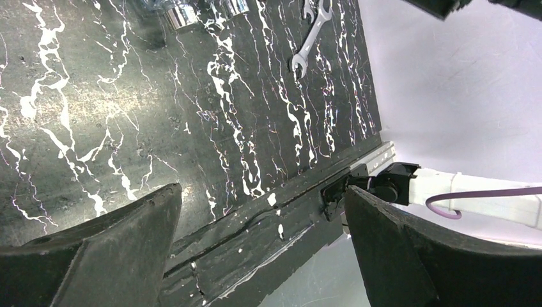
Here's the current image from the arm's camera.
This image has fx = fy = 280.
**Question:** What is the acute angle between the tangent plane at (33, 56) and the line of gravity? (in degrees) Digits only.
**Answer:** 90

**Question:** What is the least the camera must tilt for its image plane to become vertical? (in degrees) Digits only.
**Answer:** 45

